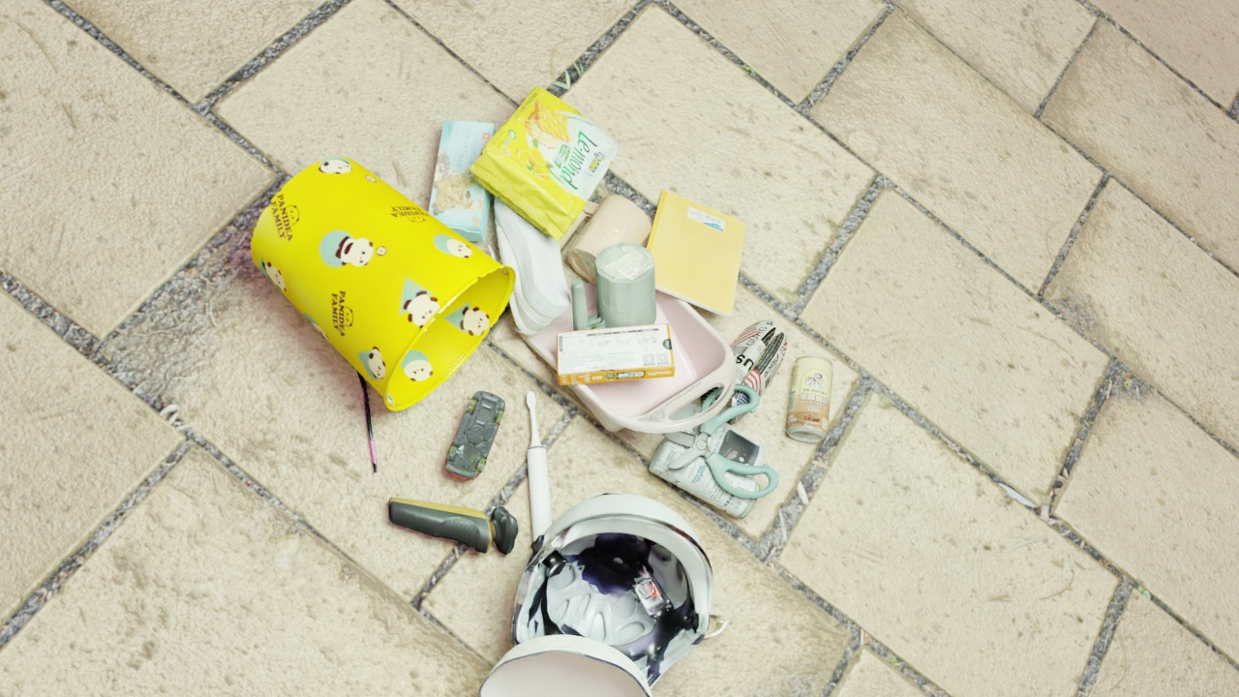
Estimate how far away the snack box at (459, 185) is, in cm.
126.2
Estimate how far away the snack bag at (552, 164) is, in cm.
127.0
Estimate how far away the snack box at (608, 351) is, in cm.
117.5
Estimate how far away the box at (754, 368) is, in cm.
128.5
